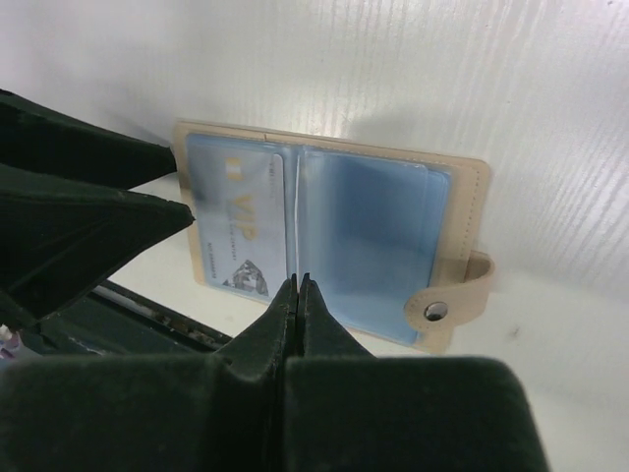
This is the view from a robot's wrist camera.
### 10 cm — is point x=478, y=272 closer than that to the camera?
nope

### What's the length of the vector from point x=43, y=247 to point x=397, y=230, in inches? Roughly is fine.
Straight line: 6 in.

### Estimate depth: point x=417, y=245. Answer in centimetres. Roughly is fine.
18 cm.

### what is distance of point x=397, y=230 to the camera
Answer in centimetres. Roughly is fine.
Somewhere near 18 cm.

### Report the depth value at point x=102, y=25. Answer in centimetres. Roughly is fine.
Somewhere near 20 cm.

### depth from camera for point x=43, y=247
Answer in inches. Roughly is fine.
Looks like 6 in.

